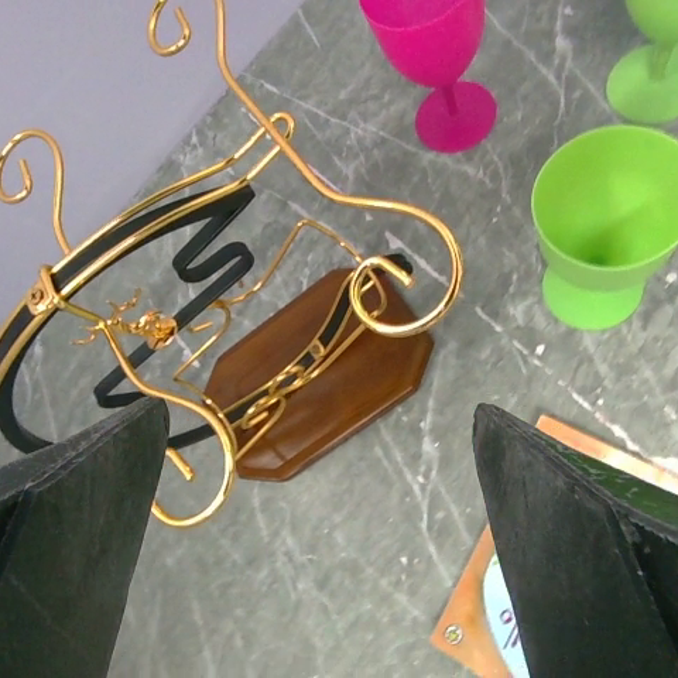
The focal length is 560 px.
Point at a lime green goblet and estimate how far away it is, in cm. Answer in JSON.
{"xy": [617, 197], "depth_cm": 35.8}
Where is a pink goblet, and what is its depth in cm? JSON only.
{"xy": [430, 38], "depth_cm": 37.1}
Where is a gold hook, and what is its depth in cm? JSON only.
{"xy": [0, 163], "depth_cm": 33.1}
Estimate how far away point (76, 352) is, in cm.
62.8
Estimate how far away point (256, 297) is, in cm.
55.7
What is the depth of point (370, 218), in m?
0.53
